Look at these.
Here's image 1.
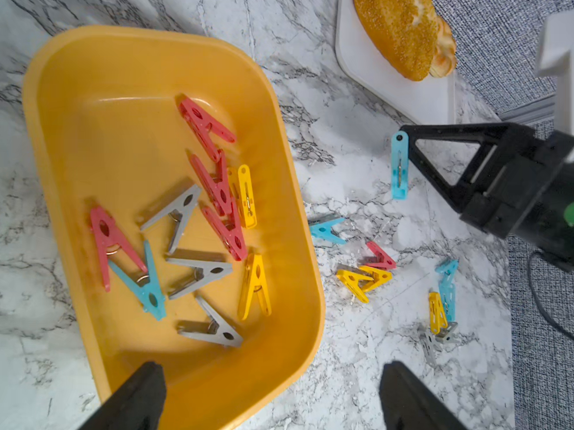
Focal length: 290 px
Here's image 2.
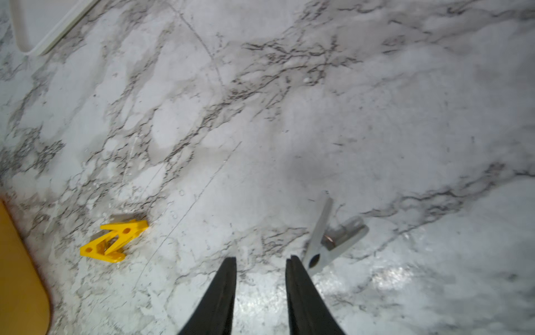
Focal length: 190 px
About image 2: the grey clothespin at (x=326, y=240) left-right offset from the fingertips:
right: 0.047 m
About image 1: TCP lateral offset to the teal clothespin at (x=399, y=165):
right: 0.117 m
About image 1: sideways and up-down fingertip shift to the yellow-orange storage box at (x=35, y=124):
left: 0.115 m, up: 0.058 m
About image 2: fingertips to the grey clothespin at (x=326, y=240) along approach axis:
0.035 m
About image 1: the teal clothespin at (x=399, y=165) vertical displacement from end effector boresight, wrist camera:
up: 0.005 m
